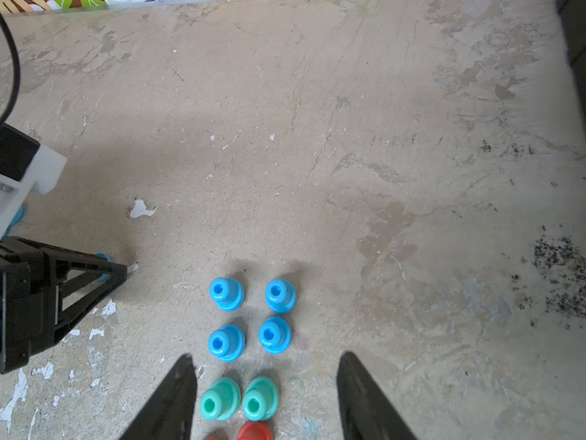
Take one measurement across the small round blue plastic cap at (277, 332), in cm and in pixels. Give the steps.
Actual size ~ 2.7 cm
Edge pixels: (263, 347), (287, 323)
Size in the image = sqrt((287 - 263)**2 + (347 - 323)**2) = 34 px
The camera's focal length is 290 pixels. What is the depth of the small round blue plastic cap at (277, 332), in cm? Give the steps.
Distance from the camera = focal length * actual size / size in the image = 290 * 2.7 / 34 = 23.0 cm
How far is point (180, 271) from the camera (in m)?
0.282
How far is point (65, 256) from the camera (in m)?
0.215
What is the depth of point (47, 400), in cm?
26.0
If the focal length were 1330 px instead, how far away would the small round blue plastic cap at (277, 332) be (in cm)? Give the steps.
Distance from the camera = focal length * actual size / size in the image = 1330 * 2.7 / 34 = 105.6 cm
